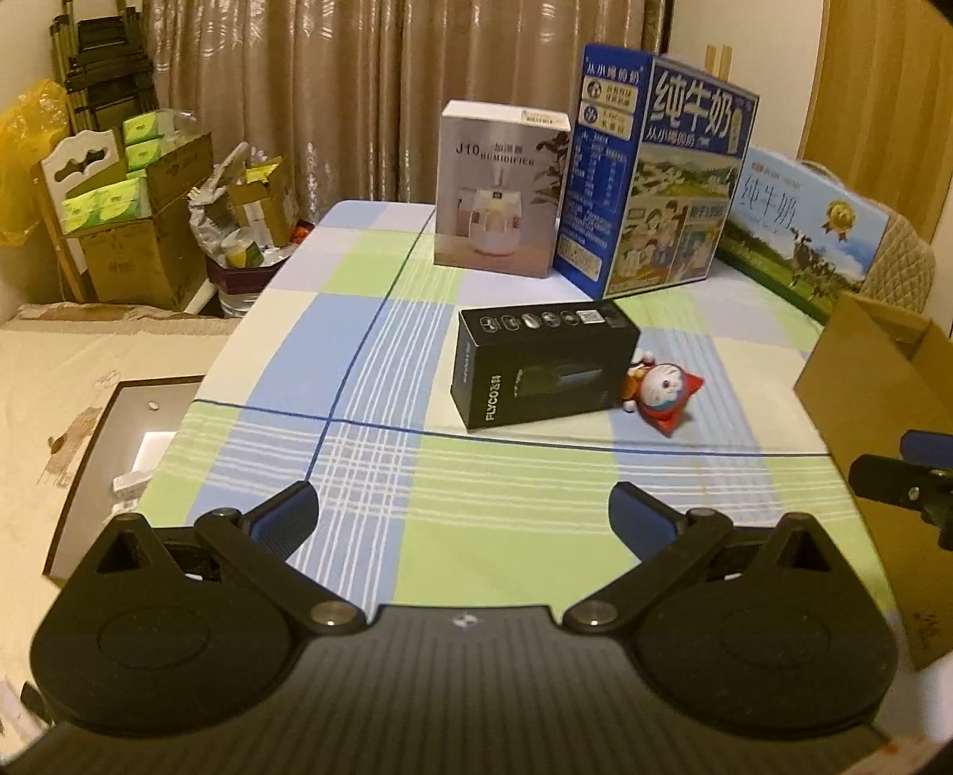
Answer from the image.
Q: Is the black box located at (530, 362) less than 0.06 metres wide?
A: No.
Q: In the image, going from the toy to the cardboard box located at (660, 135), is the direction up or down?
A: Up.
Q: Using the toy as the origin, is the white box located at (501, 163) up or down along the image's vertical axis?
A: Up.
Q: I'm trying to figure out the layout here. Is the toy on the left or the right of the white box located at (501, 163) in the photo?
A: Right.
